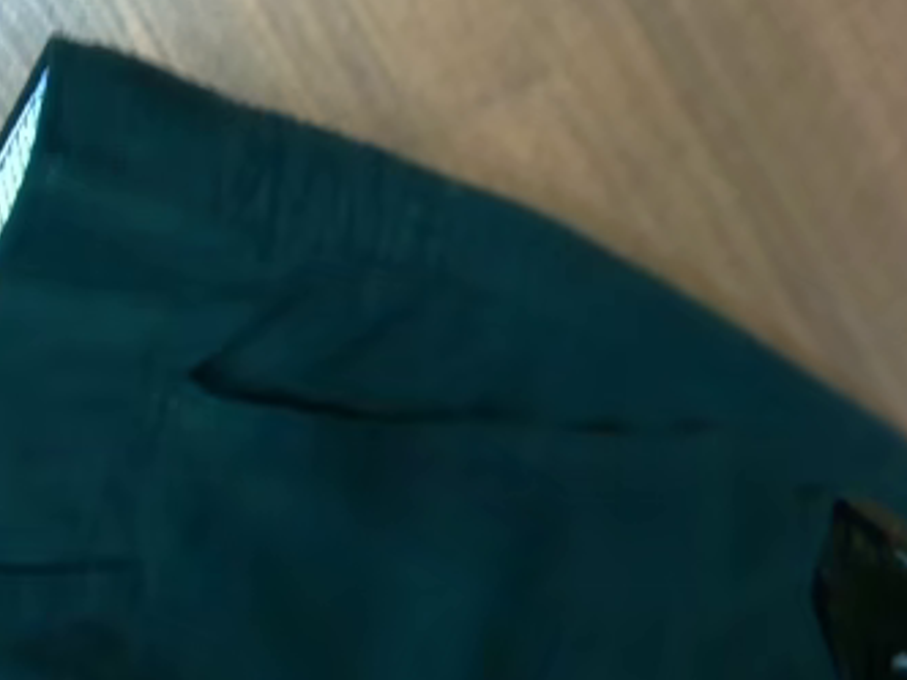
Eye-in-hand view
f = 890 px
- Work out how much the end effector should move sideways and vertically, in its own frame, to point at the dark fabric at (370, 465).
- Left 0.7 centimeters, then down 9.0 centimeters
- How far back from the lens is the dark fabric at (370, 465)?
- 24.0 centimeters
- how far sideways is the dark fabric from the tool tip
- Left 0.7 centimeters
